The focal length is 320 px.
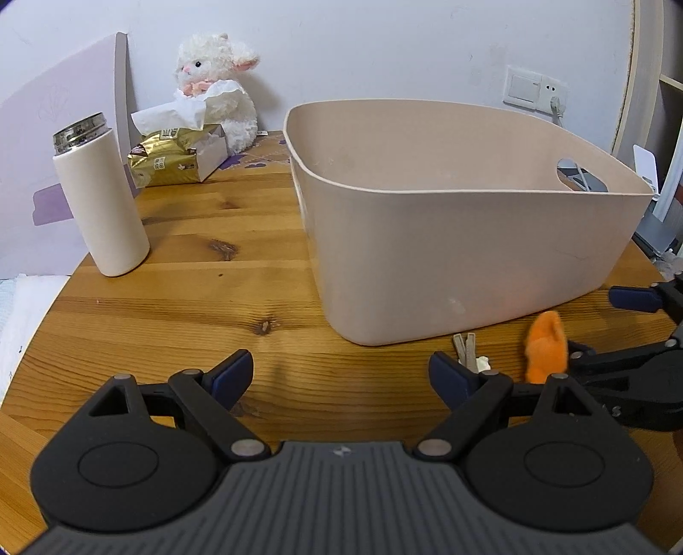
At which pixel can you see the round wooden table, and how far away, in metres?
(192, 308), 0.229 metres

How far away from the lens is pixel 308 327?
217 mm

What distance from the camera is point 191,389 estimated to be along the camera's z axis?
8.3 centimetres

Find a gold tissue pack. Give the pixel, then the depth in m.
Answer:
(171, 158), 0.380 m

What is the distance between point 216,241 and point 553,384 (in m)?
0.29

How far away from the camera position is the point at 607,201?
0.433 ft

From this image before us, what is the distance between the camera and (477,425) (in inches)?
2.63

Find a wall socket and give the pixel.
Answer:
(534, 90)

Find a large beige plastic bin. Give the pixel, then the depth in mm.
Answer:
(448, 256), 141 mm

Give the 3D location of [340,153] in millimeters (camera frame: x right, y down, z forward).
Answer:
(-2, -119, 290)

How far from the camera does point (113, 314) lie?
22.1 centimetres

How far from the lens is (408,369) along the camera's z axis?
0.19m

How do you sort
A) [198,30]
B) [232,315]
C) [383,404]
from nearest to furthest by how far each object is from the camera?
[383,404], [232,315], [198,30]

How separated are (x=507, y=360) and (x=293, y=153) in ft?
0.61

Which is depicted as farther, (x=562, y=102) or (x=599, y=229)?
(x=562, y=102)

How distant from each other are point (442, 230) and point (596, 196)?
0.325ft

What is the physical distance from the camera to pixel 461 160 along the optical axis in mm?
317

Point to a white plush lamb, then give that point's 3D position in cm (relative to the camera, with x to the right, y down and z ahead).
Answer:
(222,86), at (-18.8, -30.3, 41.0)

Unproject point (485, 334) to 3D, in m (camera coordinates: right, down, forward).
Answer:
(0.102, 0.040, 0.208)

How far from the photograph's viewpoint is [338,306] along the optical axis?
17.5 centimetres

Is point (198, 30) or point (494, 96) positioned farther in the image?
point (494, 96)

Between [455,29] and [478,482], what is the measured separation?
66.8cm

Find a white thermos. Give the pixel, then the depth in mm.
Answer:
[103,201], 211 mm
